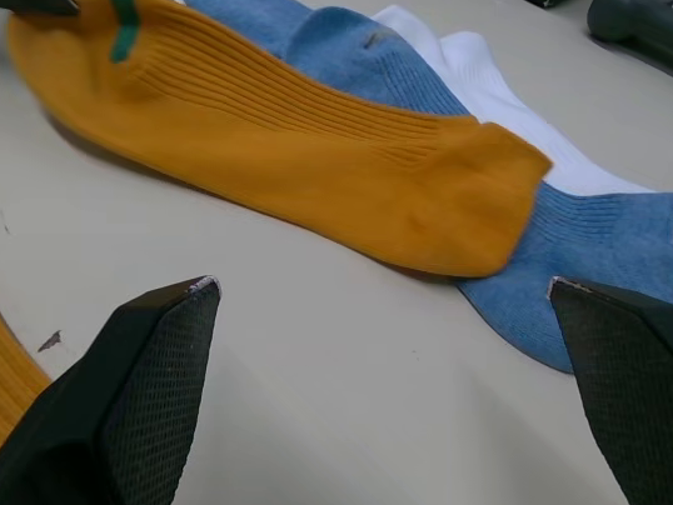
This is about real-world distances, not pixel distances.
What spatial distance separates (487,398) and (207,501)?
3.31 inches

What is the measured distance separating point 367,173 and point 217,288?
4.00 inches

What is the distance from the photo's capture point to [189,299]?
0.087 meters

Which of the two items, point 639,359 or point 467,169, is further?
point 467,169

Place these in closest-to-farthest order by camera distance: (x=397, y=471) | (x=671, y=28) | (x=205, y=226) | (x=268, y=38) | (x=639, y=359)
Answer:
(x=639, y=359) → (x=397, y=471) → (x=205, y=226) → (x=268, y=38) → (x=671, y=28)

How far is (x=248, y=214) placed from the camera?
179 millimetres

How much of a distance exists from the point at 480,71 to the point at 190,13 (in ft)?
0.538

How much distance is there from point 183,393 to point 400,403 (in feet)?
0.251

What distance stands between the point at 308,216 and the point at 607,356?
0.119 metres

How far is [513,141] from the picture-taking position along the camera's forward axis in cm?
18.7

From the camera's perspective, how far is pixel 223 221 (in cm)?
17.4

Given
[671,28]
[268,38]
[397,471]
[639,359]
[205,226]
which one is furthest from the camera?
[671,28]

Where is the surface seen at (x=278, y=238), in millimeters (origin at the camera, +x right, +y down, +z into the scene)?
(-21, -5, 174)

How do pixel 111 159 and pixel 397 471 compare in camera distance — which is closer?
pixel 397 471

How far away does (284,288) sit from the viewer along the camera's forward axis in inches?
6.31

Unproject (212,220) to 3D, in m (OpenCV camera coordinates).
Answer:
(-0.044, -0.011, 0.172)

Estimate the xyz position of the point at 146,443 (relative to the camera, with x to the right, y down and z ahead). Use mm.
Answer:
(-26, 26, 68)

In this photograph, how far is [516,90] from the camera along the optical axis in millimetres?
286

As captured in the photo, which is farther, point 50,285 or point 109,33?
point 109,33

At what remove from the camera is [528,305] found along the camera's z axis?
6.60 inches

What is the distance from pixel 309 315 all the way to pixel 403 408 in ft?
0.130

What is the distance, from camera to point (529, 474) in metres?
0.133

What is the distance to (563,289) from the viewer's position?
97 millimetres
